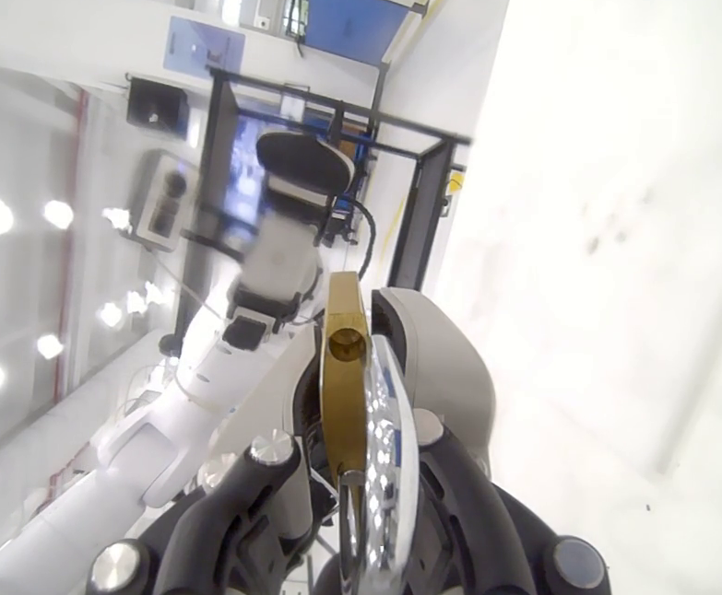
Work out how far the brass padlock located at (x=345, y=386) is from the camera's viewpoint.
10.2 cm from the camera.
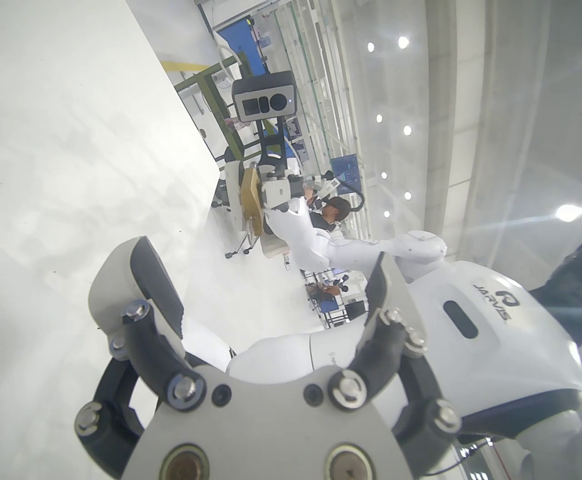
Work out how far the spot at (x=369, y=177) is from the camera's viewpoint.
539.1 cm from the camera.
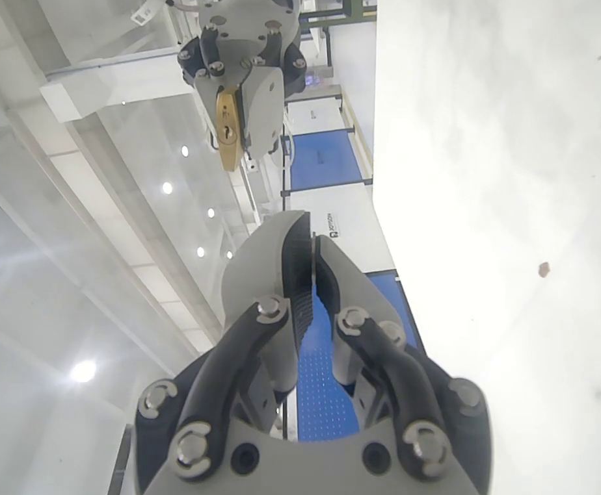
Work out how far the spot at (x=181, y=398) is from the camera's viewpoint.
7.7 cm from the camera.
